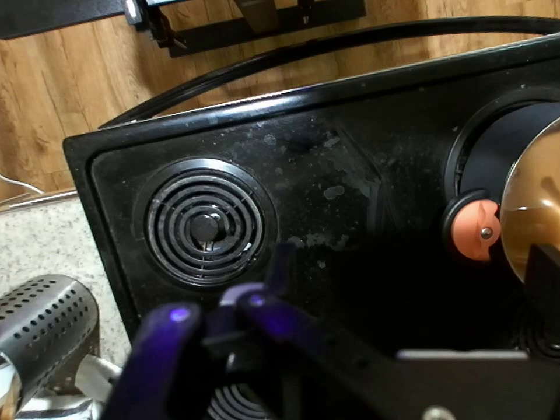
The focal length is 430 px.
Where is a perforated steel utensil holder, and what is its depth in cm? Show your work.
Location: (37, 322)
Edges: (4, 294), (63, 359)
Size in the image = sqrt((63 - 4)^2 + (359 - 294)^2) = 88 px
True size ≈ 10.8 cm
Depth = focal length * true size / size in the image = 430 * 10.8 / 88 = 52.8 cm
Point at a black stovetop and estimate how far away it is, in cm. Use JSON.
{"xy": [319, 167], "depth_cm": 56.4}
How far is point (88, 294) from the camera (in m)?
0.610
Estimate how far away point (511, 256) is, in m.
0.471
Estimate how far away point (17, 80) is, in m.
1.299
